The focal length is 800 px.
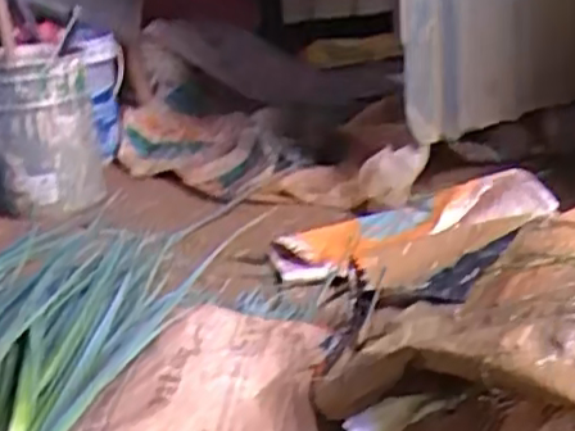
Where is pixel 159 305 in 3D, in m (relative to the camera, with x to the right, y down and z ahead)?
(-0.176, 0.125, 1.102)

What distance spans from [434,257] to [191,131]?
1.289 meters

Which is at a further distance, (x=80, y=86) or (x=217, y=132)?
(x=217, y=132)

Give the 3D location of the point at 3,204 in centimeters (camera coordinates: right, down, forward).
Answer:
(-66.2, -2.5, 186.8)

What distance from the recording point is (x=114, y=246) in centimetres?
120.9

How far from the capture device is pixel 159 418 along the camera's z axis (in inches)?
31.13

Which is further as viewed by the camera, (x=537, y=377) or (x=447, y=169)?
(x=447, y=169)

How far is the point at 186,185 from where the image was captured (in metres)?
2.034

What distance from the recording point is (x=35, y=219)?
1.831 meters

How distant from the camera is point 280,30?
217.1 cm

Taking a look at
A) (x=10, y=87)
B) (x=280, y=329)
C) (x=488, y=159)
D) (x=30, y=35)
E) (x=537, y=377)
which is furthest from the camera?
(x=488, y=159)

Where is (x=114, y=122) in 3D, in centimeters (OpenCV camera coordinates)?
(-47.3, -25.5, 219.5)

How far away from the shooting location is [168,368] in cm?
86.9

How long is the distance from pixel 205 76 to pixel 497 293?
214.0 centimetres

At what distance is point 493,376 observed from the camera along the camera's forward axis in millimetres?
645

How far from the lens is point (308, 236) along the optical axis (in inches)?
63.77

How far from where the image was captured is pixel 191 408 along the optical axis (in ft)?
2.696

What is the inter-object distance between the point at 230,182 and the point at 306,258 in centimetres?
45.1

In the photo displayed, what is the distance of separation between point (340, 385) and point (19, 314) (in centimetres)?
36.4

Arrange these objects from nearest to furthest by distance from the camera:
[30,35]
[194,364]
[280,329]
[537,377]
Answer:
[537,377]
[194,364]
[280,329]
[30,35]

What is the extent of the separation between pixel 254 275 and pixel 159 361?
0.649 meters

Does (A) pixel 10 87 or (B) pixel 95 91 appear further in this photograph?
(B) pixel 95 91

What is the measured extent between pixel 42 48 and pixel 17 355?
3.558ft
